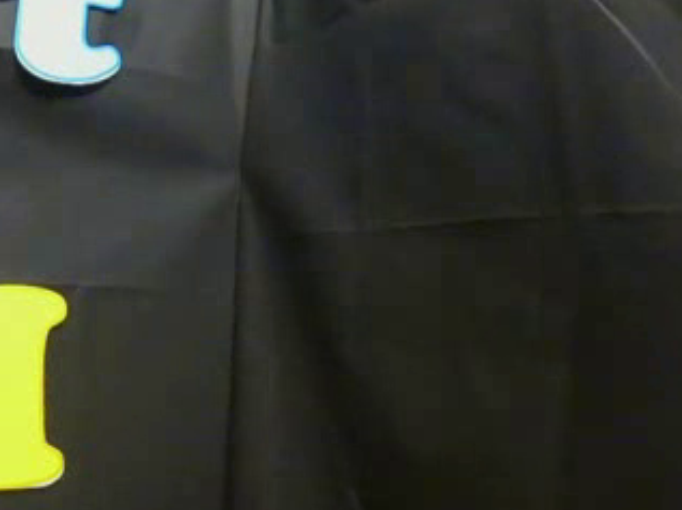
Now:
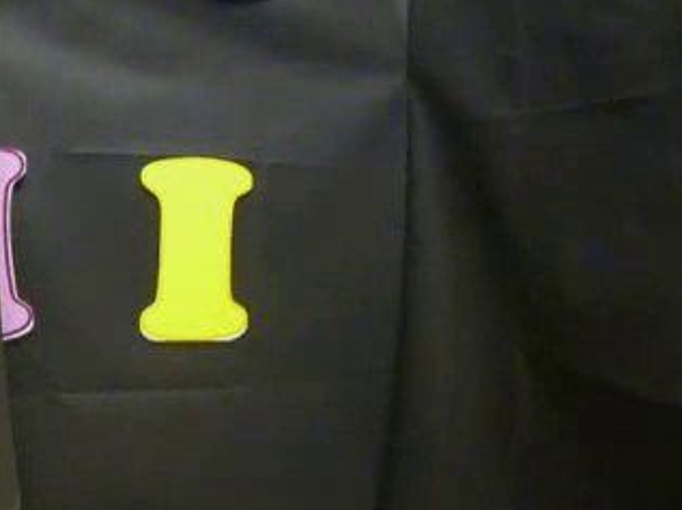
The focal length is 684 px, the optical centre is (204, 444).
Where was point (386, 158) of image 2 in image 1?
[212, 273]
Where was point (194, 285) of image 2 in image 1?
[6, 428]
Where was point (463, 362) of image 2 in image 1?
[295, 497]
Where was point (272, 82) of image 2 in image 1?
[93, 189]
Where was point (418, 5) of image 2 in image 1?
[258, 94]
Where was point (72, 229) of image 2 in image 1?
out of view
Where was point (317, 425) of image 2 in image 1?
out of view
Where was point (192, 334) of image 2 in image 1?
[5, 482]
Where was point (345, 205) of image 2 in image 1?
[166, 328]
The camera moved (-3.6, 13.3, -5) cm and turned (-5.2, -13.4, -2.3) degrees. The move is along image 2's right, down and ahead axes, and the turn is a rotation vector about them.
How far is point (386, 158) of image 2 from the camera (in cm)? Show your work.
Match in image 1: (212, 273)
Lens distortion: too large to triangulate
Estimated depth ≈ 88.1 cm
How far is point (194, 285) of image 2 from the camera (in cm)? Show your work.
Match in image 1: (6, 428)
Lens distortion: too large to triangulate
Estimated depth ≈ 89.1 cm
